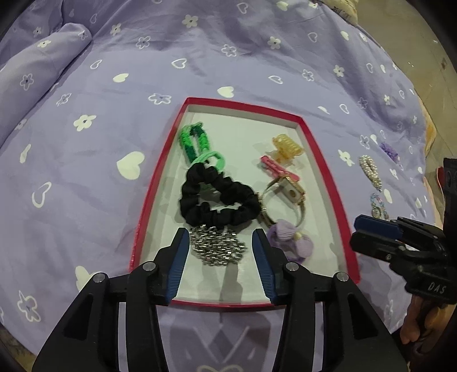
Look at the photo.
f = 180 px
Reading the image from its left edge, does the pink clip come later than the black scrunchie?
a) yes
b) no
a
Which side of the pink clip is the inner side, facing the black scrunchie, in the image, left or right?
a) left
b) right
a
